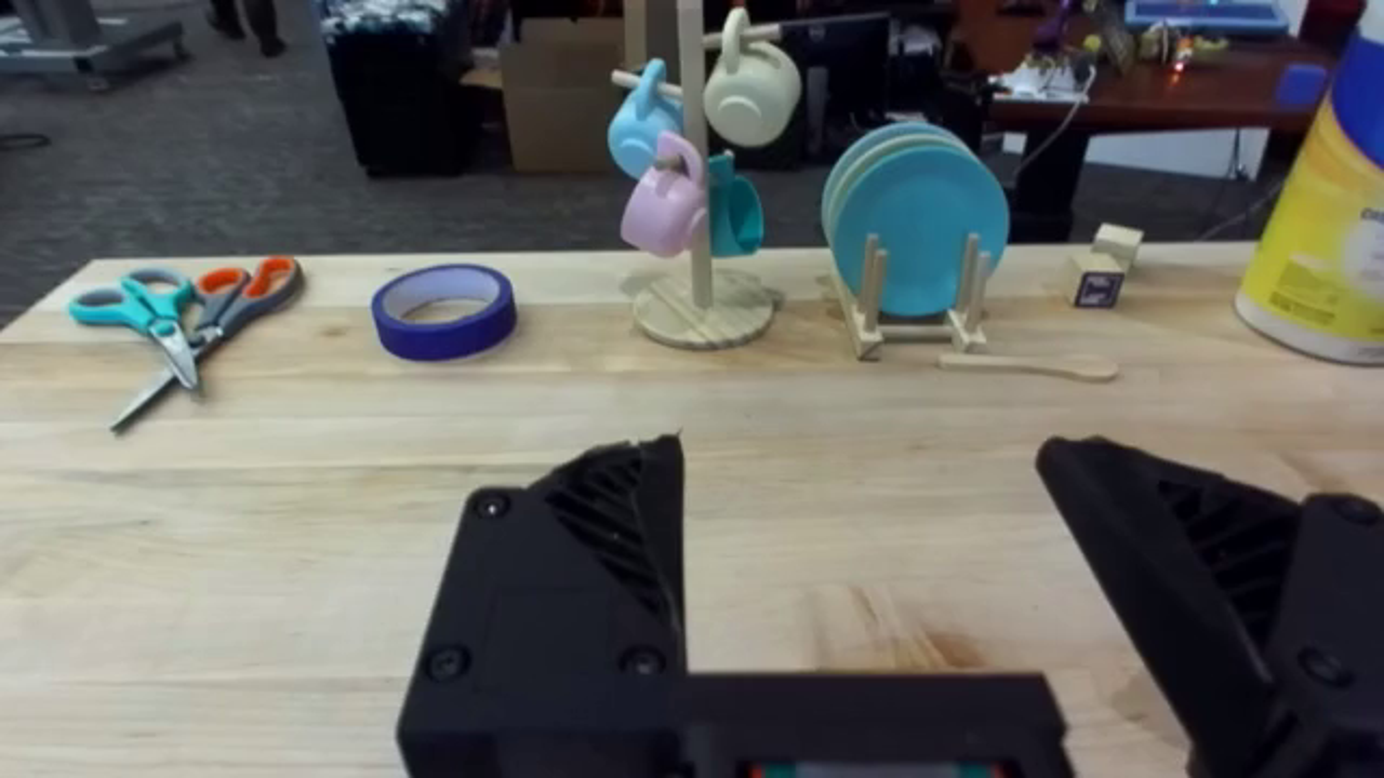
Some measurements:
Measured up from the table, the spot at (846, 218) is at 0.08 metres.
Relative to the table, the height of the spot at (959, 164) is 0.11 metres.
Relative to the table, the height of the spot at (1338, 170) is 0.12 metres.
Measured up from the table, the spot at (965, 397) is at 0.00 metres.
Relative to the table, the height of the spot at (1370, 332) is 0.03 metres.
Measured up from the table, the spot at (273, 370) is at 0.00 metres.
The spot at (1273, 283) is 0.04 metres above the table.
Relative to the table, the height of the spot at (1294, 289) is 0.04 metres.
